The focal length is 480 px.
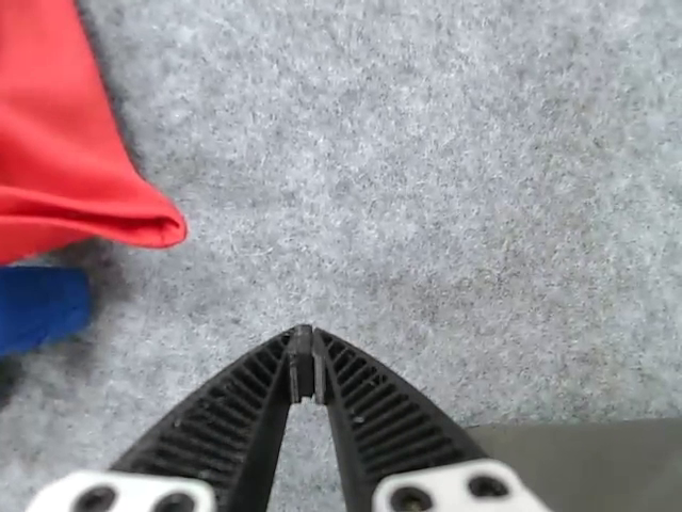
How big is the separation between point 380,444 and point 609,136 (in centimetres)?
13.9

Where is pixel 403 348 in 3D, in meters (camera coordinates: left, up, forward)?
(-0.024, -0.032, 0.161)

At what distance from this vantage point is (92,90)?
5.53 inches

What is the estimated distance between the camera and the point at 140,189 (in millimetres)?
118

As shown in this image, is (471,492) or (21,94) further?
(21,94)

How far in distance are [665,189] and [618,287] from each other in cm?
3.8

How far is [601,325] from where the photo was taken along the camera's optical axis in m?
0.170

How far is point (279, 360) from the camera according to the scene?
11.1cm

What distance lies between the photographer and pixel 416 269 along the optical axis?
0.526ft

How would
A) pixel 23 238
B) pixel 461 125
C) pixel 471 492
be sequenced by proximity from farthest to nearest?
pixel 461 125, pixel 23 238, pixel 471 492

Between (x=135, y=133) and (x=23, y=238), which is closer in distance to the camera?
(x=23, y=238)

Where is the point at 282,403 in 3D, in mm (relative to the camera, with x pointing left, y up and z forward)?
(11, -34, 110)

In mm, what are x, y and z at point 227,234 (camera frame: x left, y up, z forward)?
(32, 5, 151)

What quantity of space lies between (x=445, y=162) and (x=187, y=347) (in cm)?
10.2

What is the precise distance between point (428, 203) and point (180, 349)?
9.2 centimetres

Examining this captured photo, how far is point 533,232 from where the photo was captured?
0.542 ft

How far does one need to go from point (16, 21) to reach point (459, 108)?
135 mm

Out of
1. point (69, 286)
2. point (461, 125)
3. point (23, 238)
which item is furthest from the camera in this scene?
point (461, 125)

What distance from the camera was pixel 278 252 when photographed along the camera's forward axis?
0.154 m

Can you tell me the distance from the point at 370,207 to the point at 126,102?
8.0cm

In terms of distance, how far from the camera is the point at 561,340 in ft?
0.553

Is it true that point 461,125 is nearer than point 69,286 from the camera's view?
No

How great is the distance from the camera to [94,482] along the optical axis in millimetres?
72
